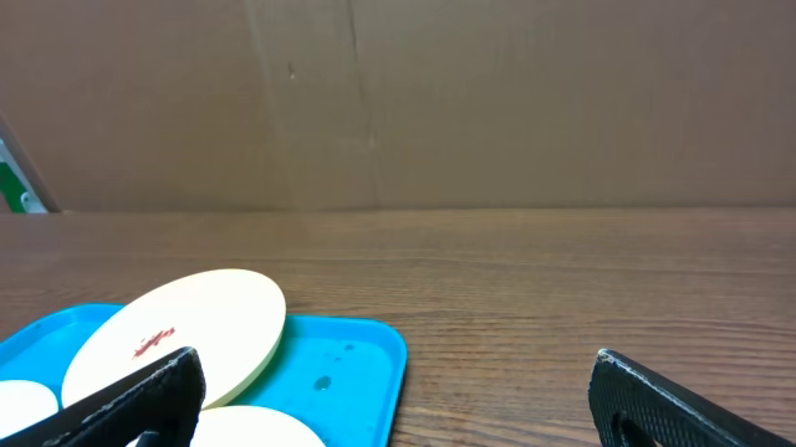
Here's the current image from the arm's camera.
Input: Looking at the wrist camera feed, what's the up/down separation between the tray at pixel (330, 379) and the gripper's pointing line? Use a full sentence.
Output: Aligning the fingers with the tray at pixel (330, 379), as seen in the wrist camera, takes a vertical move of 18 cm down.
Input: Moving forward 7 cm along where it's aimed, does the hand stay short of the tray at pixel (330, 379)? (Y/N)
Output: Y
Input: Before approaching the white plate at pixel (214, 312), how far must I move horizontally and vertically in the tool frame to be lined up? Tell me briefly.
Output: Shift 18 cm to the left and 18 cm down.
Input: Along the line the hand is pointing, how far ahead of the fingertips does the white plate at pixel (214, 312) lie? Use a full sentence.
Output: Projected onto the approach axis, the distance from the fingertips to the white plate at pixel (214, 312) comes to 26 cm.
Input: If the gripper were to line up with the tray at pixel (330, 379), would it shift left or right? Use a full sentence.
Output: In this image, the tray at pixel (330, 379) sits on the gripper's left.
